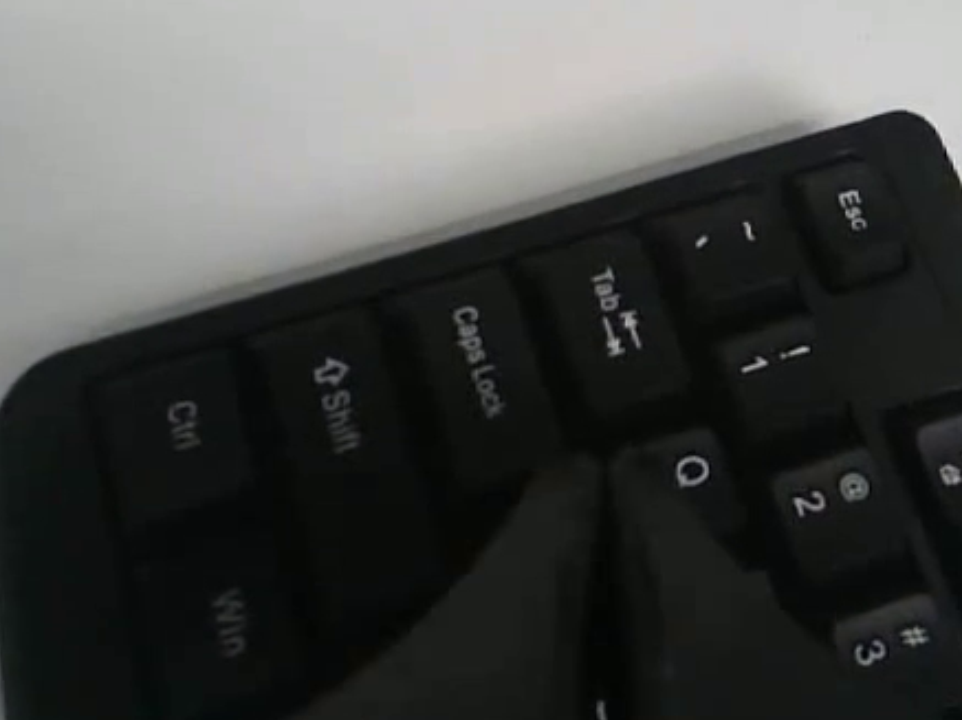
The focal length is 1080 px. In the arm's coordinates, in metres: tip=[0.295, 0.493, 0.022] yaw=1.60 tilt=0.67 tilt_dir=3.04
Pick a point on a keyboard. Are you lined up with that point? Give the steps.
Keyboard: pixel (241, 492)
Where the gripper would land, going straight down: (568, 597)
Error right in the image ≈ -0.043 m
Error up in the image ≈ 0.011 m
Image right, in the arm's axes = (cos(yaw), sin(yaw)) = (cos(1.60), sin(1.60)) = (-0.029, 1.000)
Image up, in the arm's axes = (-sin(yaw), cos(yaw)) = (-1.000, -0.029)
Move = error right · image right + error up · image up = -0.043 · (-0.029, 1.000) + 0.011 · (-1.000, -0.029) = (-0.010, -0.043) m
Goal = tip + move = (0.295, 0.493) + (-0.010, -0.043) = (0.285, 0.450) m
Length of the move = √((-0.010)² + (-0.043)²) = 0.044 m
Lined up (within 0.02 m)? 0.044 ≥ 0.02, so no
